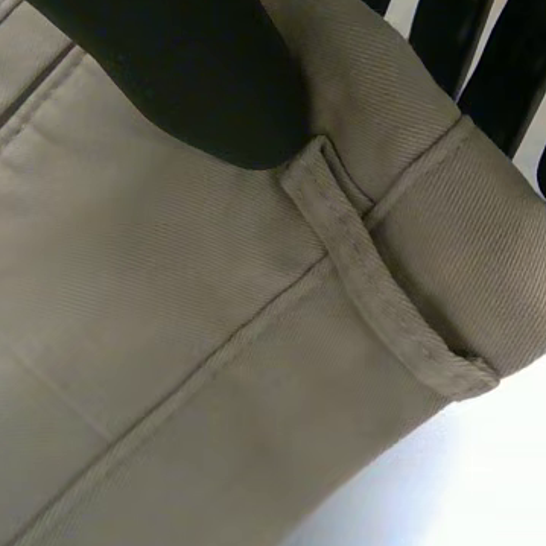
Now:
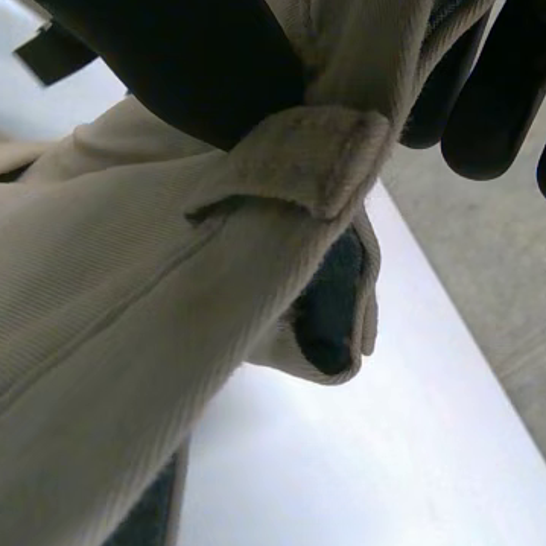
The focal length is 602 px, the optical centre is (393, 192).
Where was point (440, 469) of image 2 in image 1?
[544, 420]
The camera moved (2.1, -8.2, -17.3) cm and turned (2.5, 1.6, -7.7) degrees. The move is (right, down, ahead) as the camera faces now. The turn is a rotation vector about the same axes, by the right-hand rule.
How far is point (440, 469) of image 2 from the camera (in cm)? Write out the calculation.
Match in image 1: (544, 420)
Lens distortion: small
With the camera's turn undone = (544, 420) rotated by (-2.5, -1.6, 7.7) degrees = (495, 466)
Shift in x = 495 - 440 = 55 px
Pixels from centre = 495 - 393 = 102 px
Depth = (focal length * move right - pixels from centre * move ahead) / shift = (602 * 2.1 - 102 * (-17.3)) / 55 = (1264.2 - (-1764.6)) / 55 = 3028.8 / 55 = 55.1 cm
